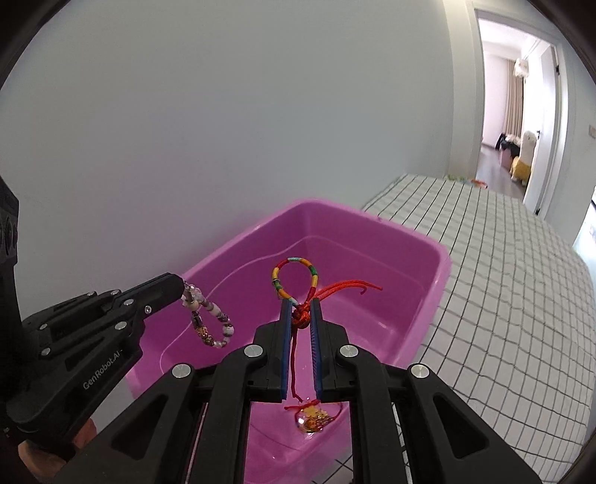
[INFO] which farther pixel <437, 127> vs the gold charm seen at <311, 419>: pixel <437, 127>
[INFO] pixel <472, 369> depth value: 0.26m
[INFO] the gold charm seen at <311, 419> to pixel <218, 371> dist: 0.28m
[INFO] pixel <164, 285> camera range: 0.13m
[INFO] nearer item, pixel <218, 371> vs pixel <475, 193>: pixel <218, 371>
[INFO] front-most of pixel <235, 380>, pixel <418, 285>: pixel <235, 380>
